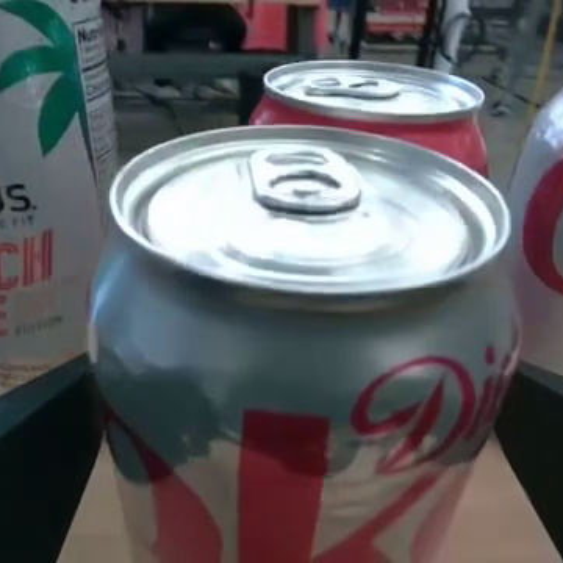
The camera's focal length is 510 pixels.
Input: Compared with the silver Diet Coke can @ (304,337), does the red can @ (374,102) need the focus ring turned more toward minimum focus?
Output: No.
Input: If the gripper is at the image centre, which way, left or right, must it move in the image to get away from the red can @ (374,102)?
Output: Left.
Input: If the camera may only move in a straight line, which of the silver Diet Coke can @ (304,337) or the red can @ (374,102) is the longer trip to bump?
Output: The red can.
